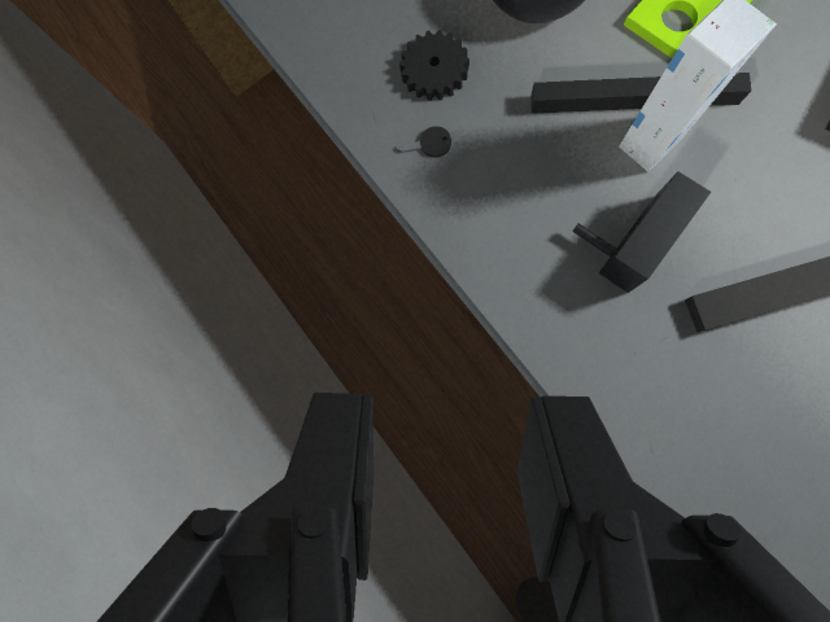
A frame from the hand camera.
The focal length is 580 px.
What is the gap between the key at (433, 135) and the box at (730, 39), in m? approximately 0.124 metres
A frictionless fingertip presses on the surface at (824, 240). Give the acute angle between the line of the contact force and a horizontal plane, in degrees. approximately 90°
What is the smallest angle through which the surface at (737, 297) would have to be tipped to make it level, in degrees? approximately 0°
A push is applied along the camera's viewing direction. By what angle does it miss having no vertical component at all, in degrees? approximately 79°
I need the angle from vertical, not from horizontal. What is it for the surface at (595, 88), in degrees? approximately 90°
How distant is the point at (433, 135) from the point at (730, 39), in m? approximately 0.204 metres
